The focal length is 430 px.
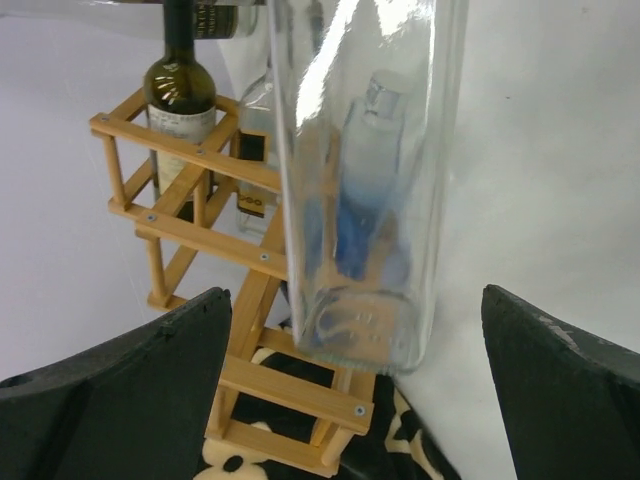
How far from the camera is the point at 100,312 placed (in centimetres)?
61.6

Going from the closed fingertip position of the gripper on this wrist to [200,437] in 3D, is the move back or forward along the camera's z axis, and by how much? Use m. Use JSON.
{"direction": "back", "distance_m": 0.026}

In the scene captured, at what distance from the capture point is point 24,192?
60.5 cm

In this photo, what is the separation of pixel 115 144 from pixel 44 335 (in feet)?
0.926

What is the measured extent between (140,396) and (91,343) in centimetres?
58.9

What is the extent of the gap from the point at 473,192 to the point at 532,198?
5.6 centimetres

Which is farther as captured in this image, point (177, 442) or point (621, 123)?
point (621, 123)

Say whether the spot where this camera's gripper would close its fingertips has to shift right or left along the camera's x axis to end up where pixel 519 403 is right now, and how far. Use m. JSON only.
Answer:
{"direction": "right", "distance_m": 0.041}

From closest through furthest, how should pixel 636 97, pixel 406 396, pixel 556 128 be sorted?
pixel 636 97 → pixel 556 128 → pixel 406 396

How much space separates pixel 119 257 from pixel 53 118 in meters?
0.214

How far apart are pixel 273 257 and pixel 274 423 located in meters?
0.179

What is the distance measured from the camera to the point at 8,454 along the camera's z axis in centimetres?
5.9

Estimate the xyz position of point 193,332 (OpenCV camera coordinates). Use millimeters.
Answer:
(-33, 24, 116)

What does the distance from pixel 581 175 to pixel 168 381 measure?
280 millimetres

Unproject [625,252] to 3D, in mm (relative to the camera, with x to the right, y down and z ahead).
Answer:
(198, 8, 260)

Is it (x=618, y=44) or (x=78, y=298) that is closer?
(x=618, y=44)

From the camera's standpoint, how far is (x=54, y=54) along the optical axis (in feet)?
2.157

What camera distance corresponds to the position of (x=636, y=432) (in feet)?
0.206

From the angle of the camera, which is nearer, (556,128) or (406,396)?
(556,128)

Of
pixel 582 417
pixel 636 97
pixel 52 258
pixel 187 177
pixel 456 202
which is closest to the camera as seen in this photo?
pixel 582 417

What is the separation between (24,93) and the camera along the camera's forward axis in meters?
0.630

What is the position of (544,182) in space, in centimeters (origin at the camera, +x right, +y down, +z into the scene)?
(16.2, -4.2, 29.7)

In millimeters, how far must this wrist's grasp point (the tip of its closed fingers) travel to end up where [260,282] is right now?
235

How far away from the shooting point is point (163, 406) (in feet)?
0.326

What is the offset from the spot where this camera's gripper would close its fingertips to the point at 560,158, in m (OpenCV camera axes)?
(0.153, -0.075, 0.133)

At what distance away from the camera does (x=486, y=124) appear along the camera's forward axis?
32.7cm

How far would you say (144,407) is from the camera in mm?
91
